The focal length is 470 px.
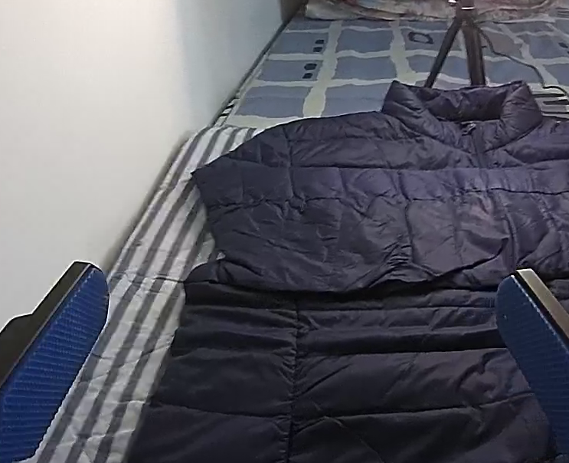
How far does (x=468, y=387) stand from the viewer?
0.318 m

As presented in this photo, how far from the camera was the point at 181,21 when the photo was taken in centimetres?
61.2

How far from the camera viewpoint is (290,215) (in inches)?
19.55

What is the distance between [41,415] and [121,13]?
1.609 ft

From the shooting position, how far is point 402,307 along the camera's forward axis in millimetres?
395

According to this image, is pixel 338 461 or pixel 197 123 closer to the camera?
pixel 338 461

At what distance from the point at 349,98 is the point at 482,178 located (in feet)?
1.083

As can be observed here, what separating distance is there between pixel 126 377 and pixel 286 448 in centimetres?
14.9

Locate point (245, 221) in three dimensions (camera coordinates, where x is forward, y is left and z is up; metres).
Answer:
(0.493, 0.041, 0.011)

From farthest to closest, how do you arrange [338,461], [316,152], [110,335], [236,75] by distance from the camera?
[236,75] → [316,152] → [110,335] → [338,461]

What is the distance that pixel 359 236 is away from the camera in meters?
0.461

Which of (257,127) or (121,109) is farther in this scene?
(257,127)

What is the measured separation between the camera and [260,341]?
0.373 meters

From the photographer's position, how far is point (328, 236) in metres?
0.465

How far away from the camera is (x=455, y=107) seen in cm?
62.9

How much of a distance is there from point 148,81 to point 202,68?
0.177 meters

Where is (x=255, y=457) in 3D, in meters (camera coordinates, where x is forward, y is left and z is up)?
(0.298, 0.020, -0.156)

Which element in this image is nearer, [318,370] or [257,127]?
[318,370]

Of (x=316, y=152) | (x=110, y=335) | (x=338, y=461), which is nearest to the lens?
(x=338, y=461)

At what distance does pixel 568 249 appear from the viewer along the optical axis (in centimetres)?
41.0

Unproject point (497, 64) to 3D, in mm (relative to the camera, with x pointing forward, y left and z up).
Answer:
(849, -437, 326)

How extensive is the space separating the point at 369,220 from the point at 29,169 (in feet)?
1.078

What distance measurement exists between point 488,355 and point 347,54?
776mm
